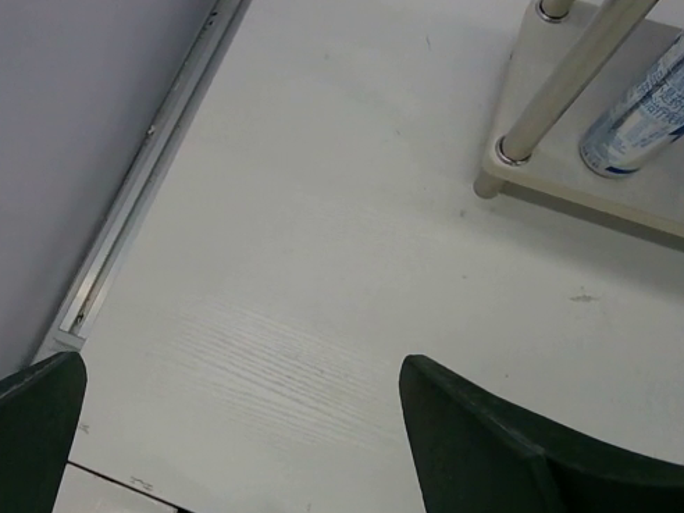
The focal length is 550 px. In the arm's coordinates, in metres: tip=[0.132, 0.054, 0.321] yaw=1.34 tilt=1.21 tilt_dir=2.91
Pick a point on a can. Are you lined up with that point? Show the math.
Can: at (672, 98)
Going straight down, the gripper lands at: (255, 445)
Offset right in the image ≈ 0.274 m
Offset up in the image ≈ 0.209 m
Image right, in the arm's axes = (cos(yaw), sin(yaw)) = (cos(1.34), sin(1.34)) = (0.229, 0.973)
Image up, in the arm's axes = (-sin(yaw), cos(yaw)) = (-0.973, 0.229)
Move = offset right * image right + offset up * image up = 0.274 * (0.229, 0.973) + 0.209 * (-0.973, 0.229) = (-0.141, 0.314) m
Goal = tip + move = (0.132, 0.054) + (-0.141, 0.314) = (-0.009, 0.368) m
Distance to move = sqrt((-0.141)^2 + 0.314^2) = 0.344 m
Lined up (within 0.02 m)? 0.344 >= 0.02, so no
